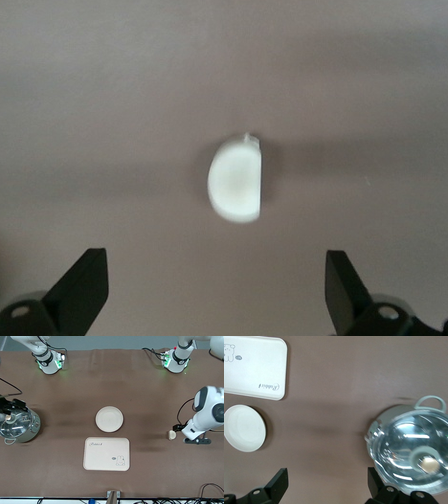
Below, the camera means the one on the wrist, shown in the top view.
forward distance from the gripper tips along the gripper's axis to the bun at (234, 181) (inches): 5.5
